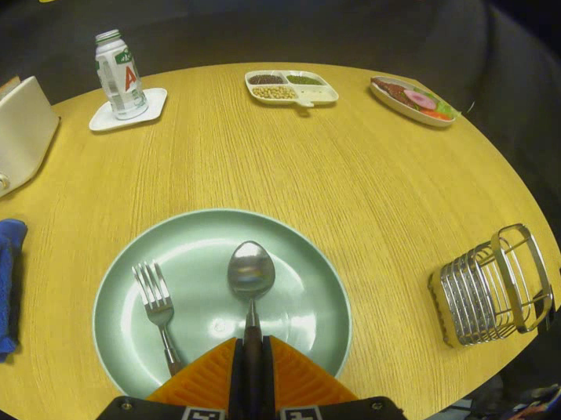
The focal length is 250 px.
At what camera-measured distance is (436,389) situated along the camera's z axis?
0.144m

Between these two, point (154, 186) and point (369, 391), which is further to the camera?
point (154, 186)

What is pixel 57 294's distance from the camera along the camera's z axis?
0.169 meters

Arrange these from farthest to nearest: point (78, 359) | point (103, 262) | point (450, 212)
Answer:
point (450, 212)
point (103, 262)
point (78, 359)

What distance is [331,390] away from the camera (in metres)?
0.077

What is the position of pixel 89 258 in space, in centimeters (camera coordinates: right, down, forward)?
(-19.6, 5.2, 20.2)

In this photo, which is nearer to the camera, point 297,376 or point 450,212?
point 297,376

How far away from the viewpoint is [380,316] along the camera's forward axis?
0.635 feet

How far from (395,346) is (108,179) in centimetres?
38.4

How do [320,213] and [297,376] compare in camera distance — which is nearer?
[297,376]

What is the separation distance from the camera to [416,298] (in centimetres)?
20.7

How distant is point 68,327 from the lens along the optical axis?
0.150 m

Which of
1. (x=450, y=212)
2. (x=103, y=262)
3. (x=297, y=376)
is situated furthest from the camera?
(x=450, y=212)

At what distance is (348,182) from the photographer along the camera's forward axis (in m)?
0.287

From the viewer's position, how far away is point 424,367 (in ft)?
0.529

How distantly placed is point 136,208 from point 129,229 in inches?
1.22

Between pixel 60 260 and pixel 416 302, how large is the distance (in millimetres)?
378

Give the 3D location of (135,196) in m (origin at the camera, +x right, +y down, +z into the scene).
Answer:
(-0.164, -0.022, 0.254)

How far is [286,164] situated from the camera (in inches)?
11.62

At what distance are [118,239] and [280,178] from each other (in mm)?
190

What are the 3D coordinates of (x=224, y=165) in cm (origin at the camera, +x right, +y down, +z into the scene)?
(-6.4, -6.0, 28.6)

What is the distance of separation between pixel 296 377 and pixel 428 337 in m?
0.173

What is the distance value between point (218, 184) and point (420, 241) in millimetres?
234
